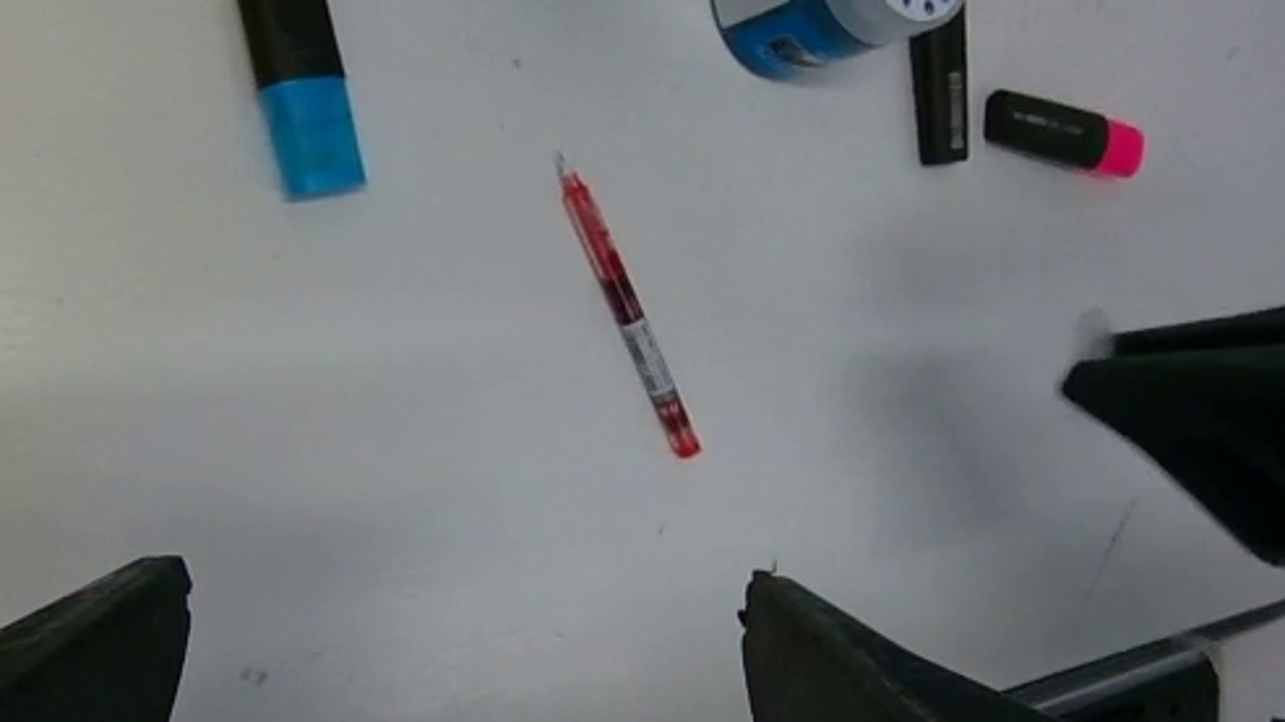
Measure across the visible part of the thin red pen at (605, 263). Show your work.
Actual size ≈ 12.3 cm
Edges: (559, 155), (689, 456)
Apparent size = √((689 - 559)² + (456 - 155)²) = 328 px
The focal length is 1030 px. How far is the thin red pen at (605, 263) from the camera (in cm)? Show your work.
Depth = focal length · actual size / apparent size = 1030 · 12.3 / 328 = 38.6 cm
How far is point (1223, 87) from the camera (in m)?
0.574
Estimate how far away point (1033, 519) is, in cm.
51.7
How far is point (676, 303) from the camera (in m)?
0.393
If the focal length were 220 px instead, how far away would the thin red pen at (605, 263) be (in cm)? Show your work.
Depth = focal length · actual size / apparent size = 220 · 12.3 / 328 = 8.2 cm
